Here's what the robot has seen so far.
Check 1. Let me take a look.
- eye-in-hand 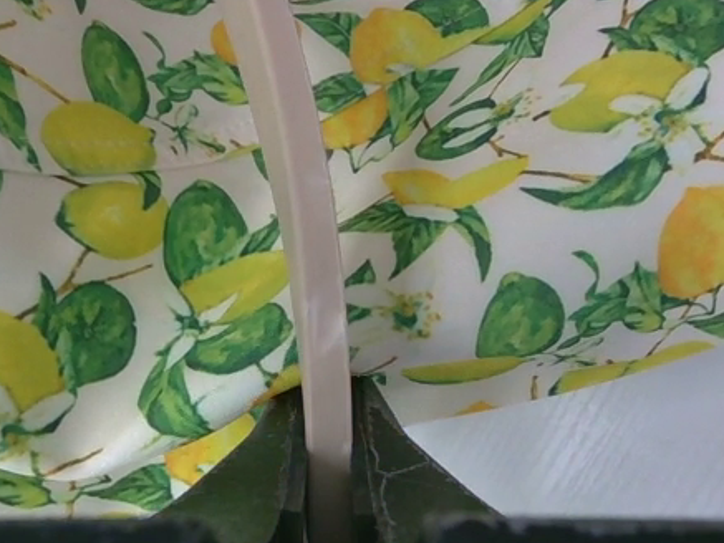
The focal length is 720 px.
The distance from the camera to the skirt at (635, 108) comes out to 15.3 centimeters.
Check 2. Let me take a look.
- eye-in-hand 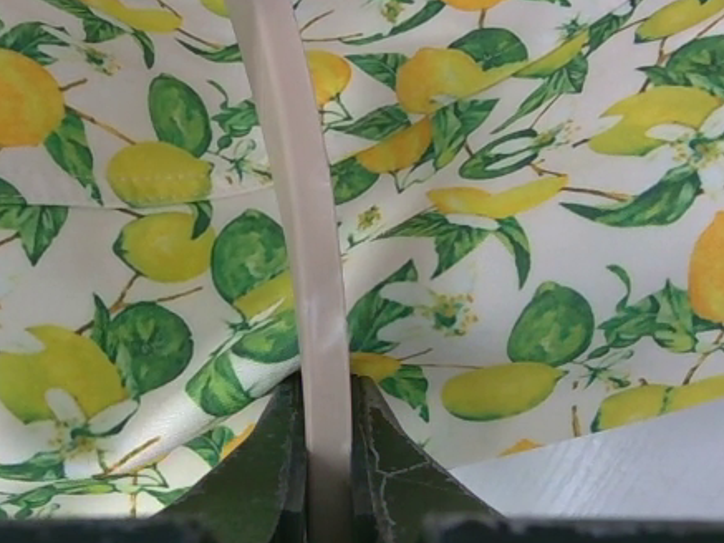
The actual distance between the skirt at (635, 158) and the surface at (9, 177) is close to 13.0 centimeters.
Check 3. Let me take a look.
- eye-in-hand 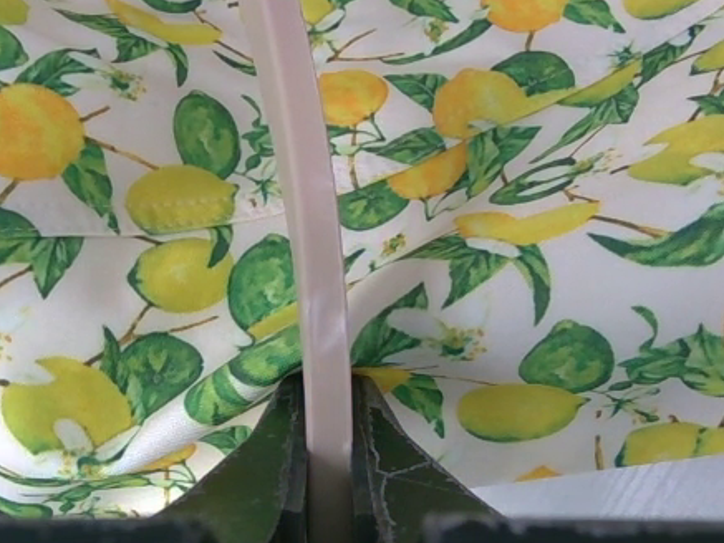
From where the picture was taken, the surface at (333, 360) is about 11.0 centimeters away.
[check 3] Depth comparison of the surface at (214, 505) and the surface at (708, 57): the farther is the surface at (708, 57).
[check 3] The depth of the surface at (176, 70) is 18.0 centimeters.
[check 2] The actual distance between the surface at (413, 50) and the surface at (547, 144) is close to 5.0 centimeters.
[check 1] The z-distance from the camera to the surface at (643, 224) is 15.1 centimeters.
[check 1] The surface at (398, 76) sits 17.7 centimeters from the camera.
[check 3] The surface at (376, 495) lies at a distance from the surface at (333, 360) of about 3.1 centimeters.
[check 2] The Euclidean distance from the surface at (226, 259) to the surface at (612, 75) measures 9.7 centimeters.
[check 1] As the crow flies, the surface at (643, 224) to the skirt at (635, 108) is 2.4 centimeters.
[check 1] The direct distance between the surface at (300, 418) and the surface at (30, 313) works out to 5.1 centimeters.
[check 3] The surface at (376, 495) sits 8.3 centimeters from the camera.
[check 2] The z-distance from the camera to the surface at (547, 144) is 16.2 centimeters.
